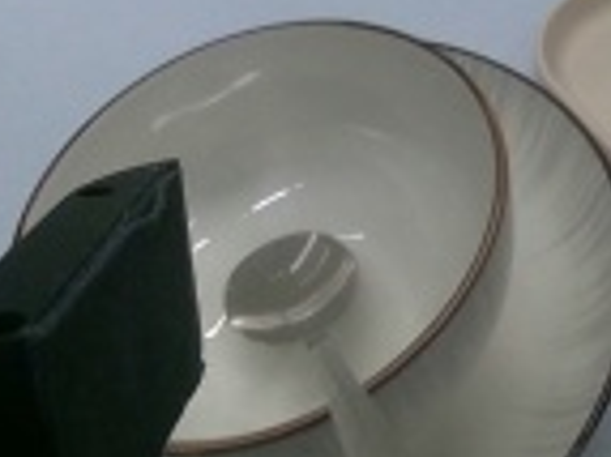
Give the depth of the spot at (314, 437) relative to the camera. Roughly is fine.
0.17 m.
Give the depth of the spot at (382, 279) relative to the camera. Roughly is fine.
0.24 m.
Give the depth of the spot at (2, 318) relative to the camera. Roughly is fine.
0.08 m.
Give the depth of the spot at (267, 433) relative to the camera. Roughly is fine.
0.17 m.
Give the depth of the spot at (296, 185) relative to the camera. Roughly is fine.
0.25 m.
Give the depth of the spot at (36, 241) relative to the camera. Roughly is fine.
0.09 m.
